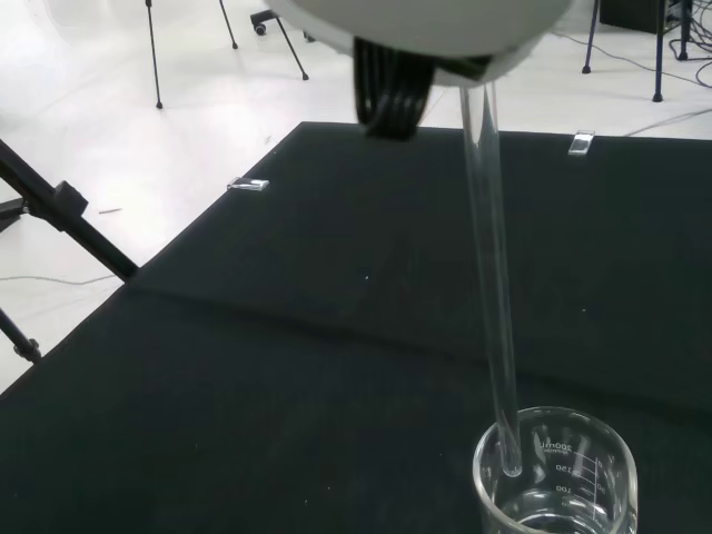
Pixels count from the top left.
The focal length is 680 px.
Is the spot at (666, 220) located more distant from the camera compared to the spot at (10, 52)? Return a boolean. False
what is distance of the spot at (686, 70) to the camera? About 2.34 m.
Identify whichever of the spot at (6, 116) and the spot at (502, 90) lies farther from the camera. The spot at (6, 116).
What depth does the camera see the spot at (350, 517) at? About 0.40 m.
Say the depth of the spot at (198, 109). About 2.84 m.
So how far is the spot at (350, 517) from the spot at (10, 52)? About 3.82 m.
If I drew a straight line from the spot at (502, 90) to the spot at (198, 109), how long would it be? About 1.24 m.
